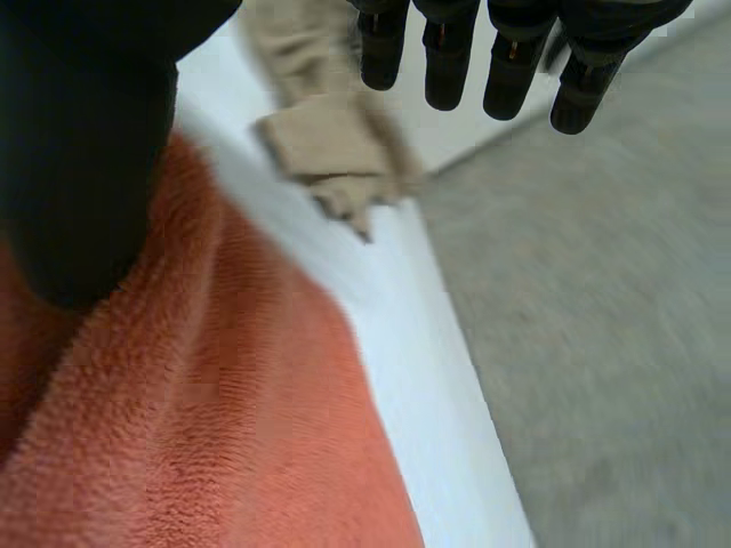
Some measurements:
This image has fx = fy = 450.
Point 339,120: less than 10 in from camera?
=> no
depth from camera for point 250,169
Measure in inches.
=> approximately 13.9 in
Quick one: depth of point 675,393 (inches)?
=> approximately 21.8 in
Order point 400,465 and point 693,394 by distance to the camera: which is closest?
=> point 400,465
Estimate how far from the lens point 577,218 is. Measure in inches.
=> approximately 28.3 in
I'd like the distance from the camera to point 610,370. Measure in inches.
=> approximately 23.7 in
